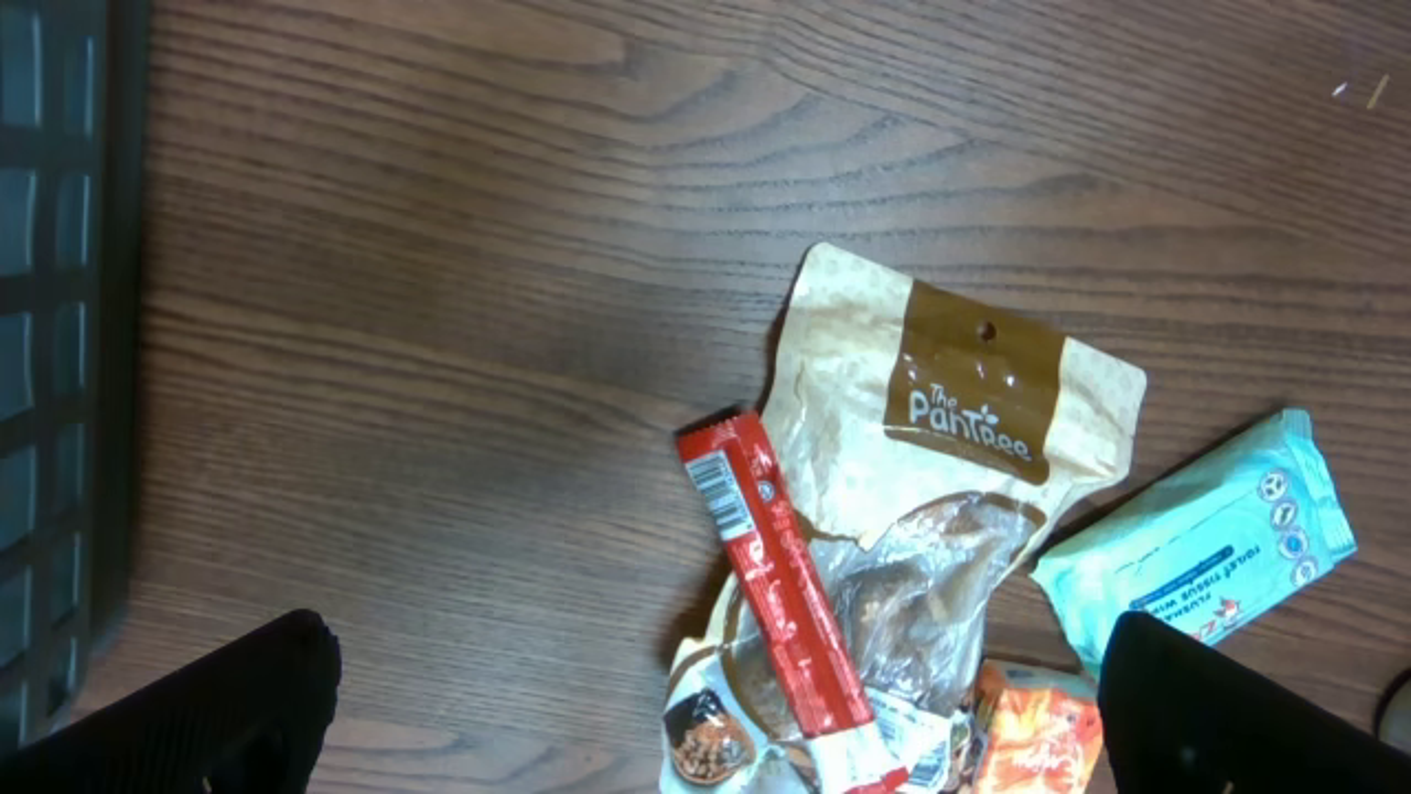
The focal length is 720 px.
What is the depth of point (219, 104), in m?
0.235
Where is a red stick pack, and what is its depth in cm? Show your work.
Location: (728, 453)
Edge pixels: (759, 625), (824, 598)
Apparent span = sqrt((824 - 759)**2 + (625 - 598)**2) = 70 px
True span ~ 2.7 cm
Distance from the camera = focal length * true span / apparent span = 720 * 2.7 / 70 = 27.8 cm
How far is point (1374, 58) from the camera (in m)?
0.277
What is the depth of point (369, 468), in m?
0.269
